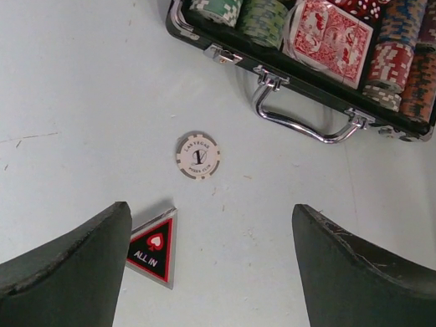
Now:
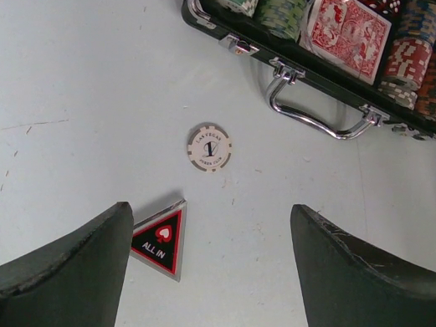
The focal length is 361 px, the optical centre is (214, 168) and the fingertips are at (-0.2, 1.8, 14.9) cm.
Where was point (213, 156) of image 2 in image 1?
[202, 164]
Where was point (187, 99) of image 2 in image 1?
[174, 108]
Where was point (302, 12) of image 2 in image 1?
[283, 20]
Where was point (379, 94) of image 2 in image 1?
[363, 97]
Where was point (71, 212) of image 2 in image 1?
[62, 222]
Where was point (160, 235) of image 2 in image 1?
[151, 243]
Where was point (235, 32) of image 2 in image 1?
[218, 42]
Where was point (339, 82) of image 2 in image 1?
[323, 87]
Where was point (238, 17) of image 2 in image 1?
[220, 27]
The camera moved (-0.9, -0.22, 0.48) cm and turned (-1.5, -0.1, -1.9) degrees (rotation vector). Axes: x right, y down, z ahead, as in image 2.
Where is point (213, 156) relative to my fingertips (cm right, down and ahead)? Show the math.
In image 1: (202, 164)
Lens distortion: small
With the camera's turn undone = (202, 164) rotated by (1.5, 0.1, 1.9) degrees = (203, 154)
Parallax in x = 203 − 213 = -10 px
Pixels from centre = 203 − 214 = -11 px
Depth = (focal length × move right − pixels from centre × move ahead) ÷ parallax = (361 × (-0.9) − (-11) × 0.48) ÷ (-10) = (-324.9 − (-5.28)) ÷ (-10) = -319.62 ÷ (-10) = 32.0 cm
Right of the camera = (x − centre x) × depth ÷ focal length = (213 − 214) × 32.0 ÷ 361 = -0.1 cm
Down from the camera = (y − centre y) × depth ÷ focal length = (156 − 168) × 32.0 ÷ 361 = -1.1 cm
Offset = (right, down, depth) − fingertips = (-0.1, -1.1, 32.0) − (-0.2, 1.8, 14.9) = (0.1, -2.9, 17.1) cm
Is that point where the fingertips would close? no
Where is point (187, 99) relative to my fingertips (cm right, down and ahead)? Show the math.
In image 1: (174, 108)
Lens distortion: small
With the camera's turn undone = (174, 108) rotated by (1.5, 0.1, 1.9) degrees = (177, 97)
Parallax in x = 177 − 187 = -10 px
Pixels from centre = 177 − 214 = -37 px
Depth = (focal length × move right − pixels from centre × move ahead) ÷ parallax = (361 × (-0.9) − (-37) × 0.48) ÷ (-10) = (-324.9 − (-17.76)) ÷ (-10) = -307.14 ÷ (-10) = 30.7 cm
Right of the camera = (x − centre x) × depth ÷ focal length = (187 − 214) × 30.7 ÷ 361 = -2.3 cm
Down from the camera = (y − centre y) × depth ÷ focal length = (99 − 168) × 30.7 ÷ 361 = -5.9 cm
Offset = (right, down, depth) − fingertips = (-2.3, -5.9, 30.7) − (-0.2, 1.8, 14.9) = (-2.1, -7.7, 15.8) cm
Is that point where the fingertips would close? no
